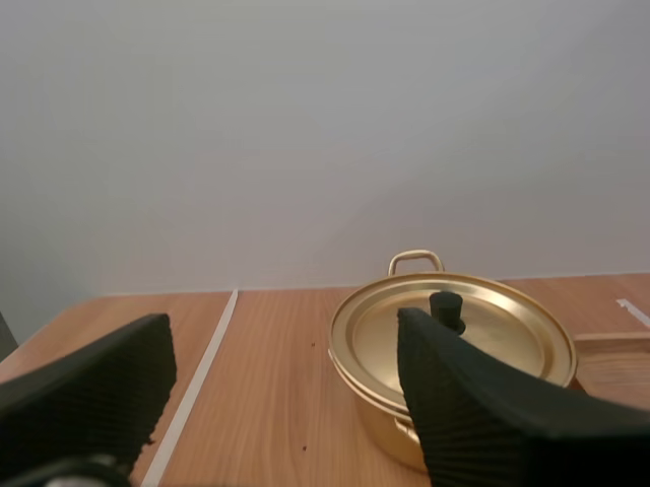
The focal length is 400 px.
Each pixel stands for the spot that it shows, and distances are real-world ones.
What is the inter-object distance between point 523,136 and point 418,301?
239 millimetres

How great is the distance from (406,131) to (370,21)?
0.12 m

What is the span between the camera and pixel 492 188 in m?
0.46

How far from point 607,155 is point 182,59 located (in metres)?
0.48

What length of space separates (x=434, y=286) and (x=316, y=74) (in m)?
0.25

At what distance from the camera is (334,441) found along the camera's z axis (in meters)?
0.30

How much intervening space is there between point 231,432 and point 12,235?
16.02 inches

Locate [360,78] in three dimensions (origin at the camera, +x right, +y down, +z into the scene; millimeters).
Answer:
(29, -172, 413)

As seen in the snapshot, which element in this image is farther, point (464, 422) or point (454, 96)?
point (454, 96)

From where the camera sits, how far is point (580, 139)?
0.43 meters

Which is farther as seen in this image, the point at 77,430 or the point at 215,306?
the point at 215,306

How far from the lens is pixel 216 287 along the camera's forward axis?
521mm

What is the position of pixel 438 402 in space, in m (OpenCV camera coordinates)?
(0.023, 0.035, 0.086)

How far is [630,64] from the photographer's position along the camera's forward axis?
0.40 m

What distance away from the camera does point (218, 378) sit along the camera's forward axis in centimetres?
36.8

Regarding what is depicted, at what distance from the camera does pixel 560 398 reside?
0.06 meters

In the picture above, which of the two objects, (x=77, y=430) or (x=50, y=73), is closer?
(x=77, y=430)

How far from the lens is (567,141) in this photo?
1.431ft

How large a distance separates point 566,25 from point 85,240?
0.60m

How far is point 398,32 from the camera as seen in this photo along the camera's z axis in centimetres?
39.6

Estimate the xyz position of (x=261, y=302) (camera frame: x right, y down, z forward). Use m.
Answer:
(-0.088, 0.075, 0.493)
